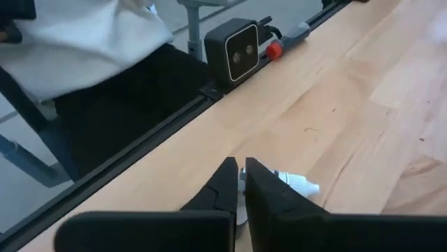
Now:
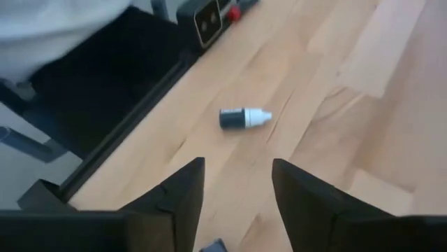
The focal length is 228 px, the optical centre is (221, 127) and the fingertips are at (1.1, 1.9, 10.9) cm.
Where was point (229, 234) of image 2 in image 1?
out of view
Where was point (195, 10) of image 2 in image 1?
[228, 35]
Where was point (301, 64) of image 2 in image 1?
[362, 118]
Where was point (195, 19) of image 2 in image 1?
[227, 46]
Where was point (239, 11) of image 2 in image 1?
[280, 49]
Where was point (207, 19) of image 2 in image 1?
[242, 51]
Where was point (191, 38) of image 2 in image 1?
[219, 70]
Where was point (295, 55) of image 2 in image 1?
[354, 106]
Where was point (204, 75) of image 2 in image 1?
[228, 117]
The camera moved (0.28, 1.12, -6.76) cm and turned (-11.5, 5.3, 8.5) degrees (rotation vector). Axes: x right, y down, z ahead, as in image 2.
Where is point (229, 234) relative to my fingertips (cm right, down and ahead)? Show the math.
In image 1: out of view, so can't triangulate
Estimated depth ≈ 17.7 cm
Right of the camera = (x - centre x) × depth / focal length = (229 - 221) × 17.7 / 228 = 0.6 cm
Down from the camera = (y - centre y) × depth / focal length = (234 - 127) × 17.7 / 228 = 8.3 cm
Offset = (right, down, depth) - fingertips = (0.6, 8.3, 17.7) - (1.1, 1.9, 10.9) = (-0.5, 6.4, 6.8) cm
If I closed now, would that point be between the fingertips? no
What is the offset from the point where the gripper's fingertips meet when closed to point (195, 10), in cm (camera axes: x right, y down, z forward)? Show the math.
In image 1: (228, 35)
Lens distortion: small
With the camera's turn undone = (228, 35) rotated by (11.5, -5.3, -8.5) degrees = (188, -23)
Shift in y = -23 - 10 = -33 px
Pixels from centre = -23 - 127 = -150 px
Depth = (focal length × move down - pixels from centre × move ahead) / shift = (228 × 1.12 - (-150) × (-6.76)) / (-33) = (255.36 - 1014) / (-33) = -758.64 / (-33) = 23.0 cm
Right of the camera = (x - centre x) × depth / focal length = (195 - 221) × 23.0 / 228 = -2.6 cm
Down from the camera = (y - centre y) × depth / focal length = (10 - 127) × 23.0 / 228 = -11.8 cm
Offset = (right, down, depth) - fingertips = (-2.6, -11.8, 23.0) - (1.1, 1.9, 10.9) = (-3.7, -13.7, 12.1) cm
If I closed now, would that point be between the fingertips? no
